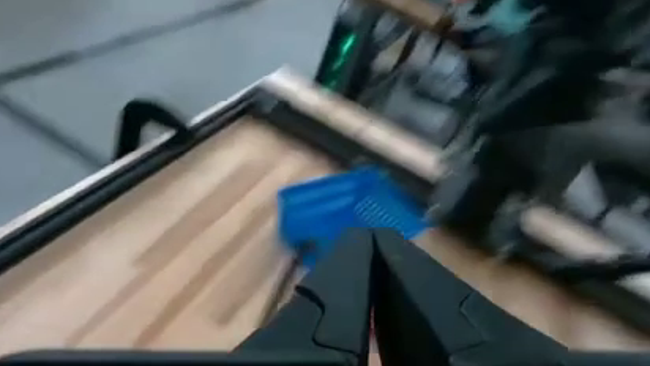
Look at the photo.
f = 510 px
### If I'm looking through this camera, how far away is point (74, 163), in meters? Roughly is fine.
Around 1.86 m.

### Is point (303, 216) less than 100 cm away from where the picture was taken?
Yep

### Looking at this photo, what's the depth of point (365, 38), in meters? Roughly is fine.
Looks like 2.17 m.

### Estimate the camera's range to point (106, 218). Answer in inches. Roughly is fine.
Somewhere near 21 in.

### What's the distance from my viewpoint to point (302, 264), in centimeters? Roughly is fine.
I'd say 58 cm.

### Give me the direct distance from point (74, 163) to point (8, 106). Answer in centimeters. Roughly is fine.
It's about 41 cm.

